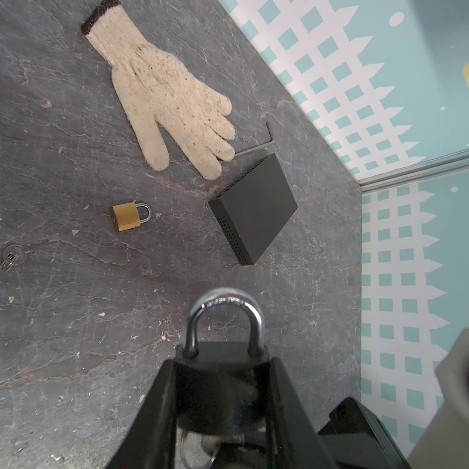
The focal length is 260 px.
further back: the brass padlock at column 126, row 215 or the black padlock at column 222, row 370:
The brass padlock.
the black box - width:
10.4 cm.
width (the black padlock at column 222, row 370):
3.0 cm.
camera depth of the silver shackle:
8.2 cm.
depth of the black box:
38.1 cm.
